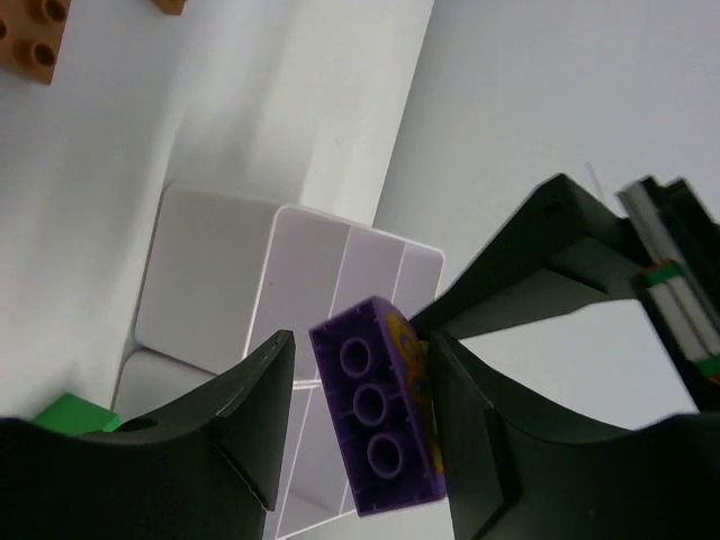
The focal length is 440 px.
Along the camera's viewing axis, the spot at column 395, row 198 is 662mm out.
The estimated depth of the spot at column 227, row 93 from the camera is 263mm.
Seen from the camera, of the spot at column 180, row 342 and the spot at column 395, row 379 the further one is the spot at column 180, row 342.
Along the camera's viewing axis, the spot at column 396, row 159 is 669mm out.
The camera sees the spot at column 267, row 433 at a depth of 103mm.
The distance of the spot at column 396, row 159 from the spot at column 180, row 342 is about 509mm.
From the lens, the spot at column 623, row 126 is about 589mm away.
